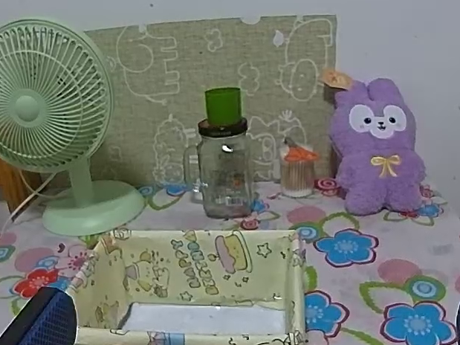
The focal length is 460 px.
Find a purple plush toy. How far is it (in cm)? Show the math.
Pixel: (383, 170)
Opposite edges: (339, 152), (415, 142)
Apparent size = √((415 − 339)² + (152 − 142)²) = 77 px
Real size ≈ 12.0 cm
Depth = focal length × real size ÷ apparent size = 460 × 12.0 ÷ 77 = 71.7 cm
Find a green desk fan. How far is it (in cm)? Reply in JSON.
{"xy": [36, 86], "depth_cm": 52.6}
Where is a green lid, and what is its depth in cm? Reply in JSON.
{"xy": [222, 103], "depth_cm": 63.9}
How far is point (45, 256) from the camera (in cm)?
58.4
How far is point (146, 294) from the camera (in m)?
0.46
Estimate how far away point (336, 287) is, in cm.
50.7
